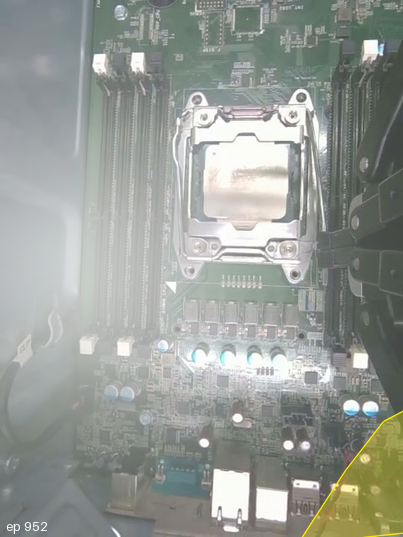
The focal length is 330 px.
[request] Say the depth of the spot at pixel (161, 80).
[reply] 17.7 centimeters
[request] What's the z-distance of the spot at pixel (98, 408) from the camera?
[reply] 18.5 centimeters
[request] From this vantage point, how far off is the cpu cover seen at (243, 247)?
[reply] 17.3 centimeters
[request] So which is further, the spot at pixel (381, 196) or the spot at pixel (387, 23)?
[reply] the spot at pixel (387, 23)
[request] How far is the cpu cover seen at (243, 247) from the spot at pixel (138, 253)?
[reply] 5.7 centimeters
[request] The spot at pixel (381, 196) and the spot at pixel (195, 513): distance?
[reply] 15.8 centimeters
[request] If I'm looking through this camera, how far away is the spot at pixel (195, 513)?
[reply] 15.5 centimeters
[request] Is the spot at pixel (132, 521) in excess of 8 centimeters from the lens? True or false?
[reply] true
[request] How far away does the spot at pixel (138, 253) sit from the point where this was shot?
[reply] 18.2 centimeters
